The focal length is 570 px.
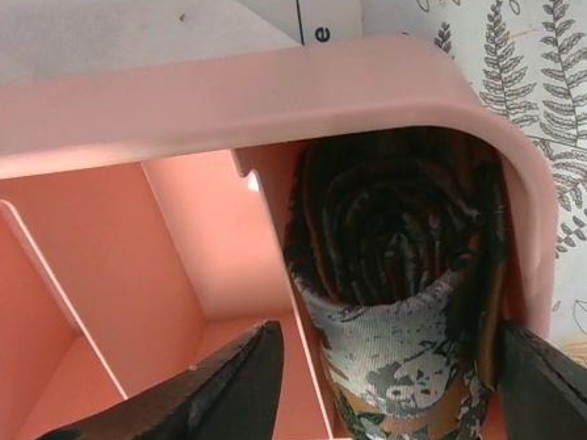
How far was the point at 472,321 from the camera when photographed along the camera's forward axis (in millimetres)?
133

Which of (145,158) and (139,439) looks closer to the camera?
(139,439)

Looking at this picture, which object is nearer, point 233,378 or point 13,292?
point 233,378

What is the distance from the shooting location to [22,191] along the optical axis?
0.157 metres

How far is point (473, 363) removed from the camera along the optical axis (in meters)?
0.141

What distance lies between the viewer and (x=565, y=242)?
214mm

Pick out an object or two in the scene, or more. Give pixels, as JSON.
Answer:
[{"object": "rolled grey-brown patterned tie", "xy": [399, 296]}, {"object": "pink tray", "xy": [156, 89]}]

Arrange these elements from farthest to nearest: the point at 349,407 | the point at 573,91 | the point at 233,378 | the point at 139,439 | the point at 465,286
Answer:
the point at 573,91 > the point at 349,407 > the point at 465,286 > the point at 233,378 > the point at 139,439

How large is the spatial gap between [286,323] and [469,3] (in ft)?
0.452

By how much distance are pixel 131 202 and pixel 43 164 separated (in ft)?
0.311

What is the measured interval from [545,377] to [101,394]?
18.4cm

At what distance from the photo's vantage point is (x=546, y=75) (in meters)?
0.184

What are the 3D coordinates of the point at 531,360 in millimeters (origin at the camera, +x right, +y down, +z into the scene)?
(47, 28, 106)

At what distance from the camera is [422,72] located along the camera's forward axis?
12.9 centimetres

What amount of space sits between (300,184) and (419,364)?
0.054m

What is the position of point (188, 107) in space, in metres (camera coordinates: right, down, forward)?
(-0.022, -0.024, 0.131)

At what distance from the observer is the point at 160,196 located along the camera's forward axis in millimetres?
226

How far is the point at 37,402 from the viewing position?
237 mm
